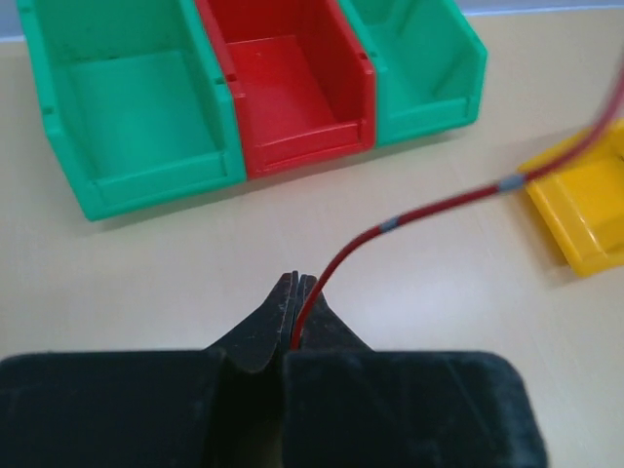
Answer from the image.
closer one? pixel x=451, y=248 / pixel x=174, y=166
pixel x=174, y=166
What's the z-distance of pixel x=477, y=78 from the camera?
356 mm
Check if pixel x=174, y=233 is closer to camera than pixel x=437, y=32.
yes
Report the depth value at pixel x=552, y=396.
322 mm
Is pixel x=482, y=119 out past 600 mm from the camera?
no
